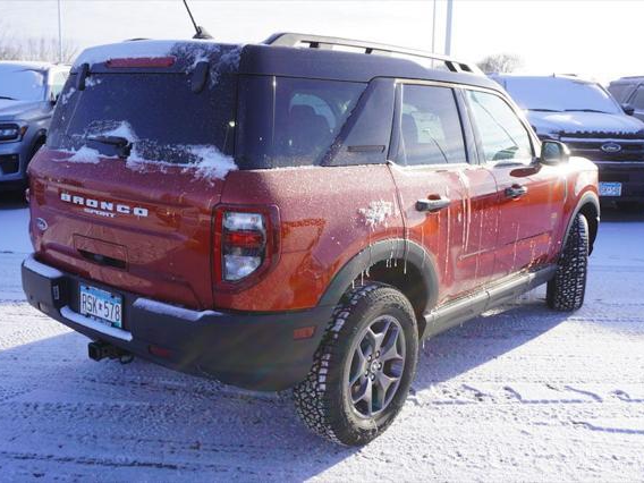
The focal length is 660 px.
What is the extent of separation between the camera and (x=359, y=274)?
121 inches

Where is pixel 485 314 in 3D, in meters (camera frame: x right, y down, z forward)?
(1.30, 0.58, 5.29)

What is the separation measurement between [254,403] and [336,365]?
85cm

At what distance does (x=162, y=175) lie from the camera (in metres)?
2.80

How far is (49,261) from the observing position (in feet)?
11.3

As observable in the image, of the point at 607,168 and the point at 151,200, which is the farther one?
the point at 607,168

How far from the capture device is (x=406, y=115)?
11.3ft

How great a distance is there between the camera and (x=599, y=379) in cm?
403

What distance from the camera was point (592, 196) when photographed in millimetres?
5354

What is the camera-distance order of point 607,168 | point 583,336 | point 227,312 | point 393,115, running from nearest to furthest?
point 227,312 < point 393,115 < point 583,336 < point 607,168

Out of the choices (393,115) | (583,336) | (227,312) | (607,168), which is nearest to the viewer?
(227,312)

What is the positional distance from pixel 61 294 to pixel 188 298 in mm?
899

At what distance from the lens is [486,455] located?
3139 millimetres

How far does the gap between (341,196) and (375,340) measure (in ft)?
2.44

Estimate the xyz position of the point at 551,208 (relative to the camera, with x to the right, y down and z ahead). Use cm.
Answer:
(161, -24, 470)

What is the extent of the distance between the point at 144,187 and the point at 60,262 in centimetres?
86

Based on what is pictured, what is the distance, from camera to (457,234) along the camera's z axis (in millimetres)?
3631

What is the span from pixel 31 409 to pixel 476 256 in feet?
8.40

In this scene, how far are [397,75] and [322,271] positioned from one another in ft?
3.87

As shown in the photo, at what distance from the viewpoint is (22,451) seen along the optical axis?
3.01 metres

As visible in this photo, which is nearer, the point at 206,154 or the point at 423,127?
the point at 206,154

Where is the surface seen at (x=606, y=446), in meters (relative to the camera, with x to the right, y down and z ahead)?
(1.38, 0.99, 3.25)

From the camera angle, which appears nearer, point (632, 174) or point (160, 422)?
point (160, 422)
